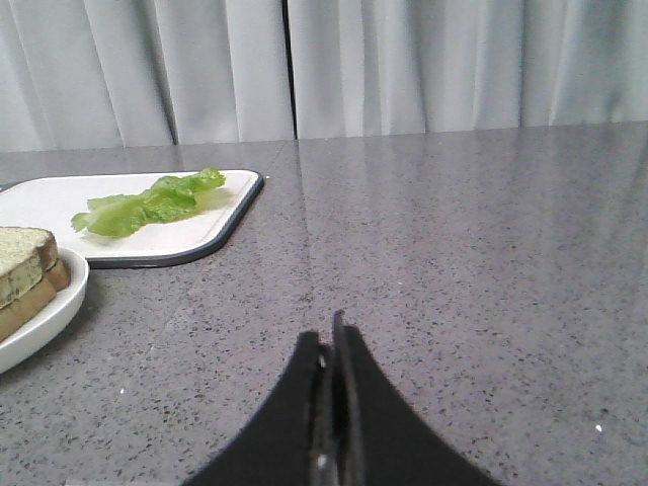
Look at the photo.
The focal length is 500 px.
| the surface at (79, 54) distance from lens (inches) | 29.6 |
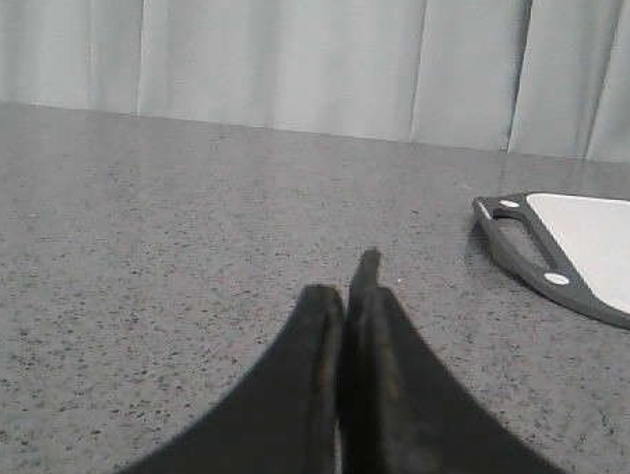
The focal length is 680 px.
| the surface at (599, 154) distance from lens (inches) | 30.6 |
